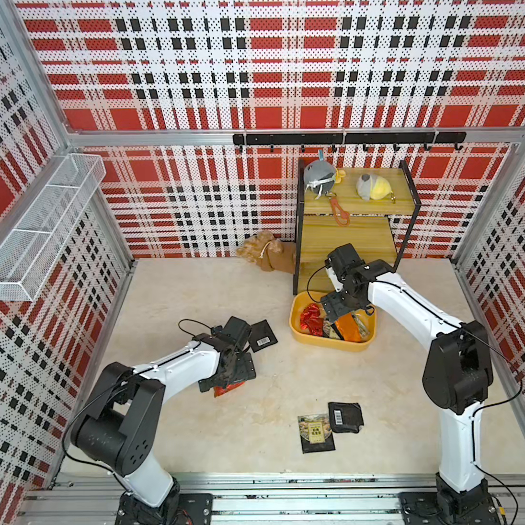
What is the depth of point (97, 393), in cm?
48.1
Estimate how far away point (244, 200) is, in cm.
111.4
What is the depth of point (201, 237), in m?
1.235
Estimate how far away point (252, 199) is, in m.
1.107
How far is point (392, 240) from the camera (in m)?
1.061
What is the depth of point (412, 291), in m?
0.636
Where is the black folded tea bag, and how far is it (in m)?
(345, 417), 0.882 m
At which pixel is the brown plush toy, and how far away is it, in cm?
(263, 248), 115.3 cm
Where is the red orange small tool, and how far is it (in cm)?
(342, 217), 86.2 cm
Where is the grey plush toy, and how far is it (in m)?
(319, 175), 0.870 m
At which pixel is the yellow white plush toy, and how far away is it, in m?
(370, 187), 0.866 m
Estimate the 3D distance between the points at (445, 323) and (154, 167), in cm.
87.0
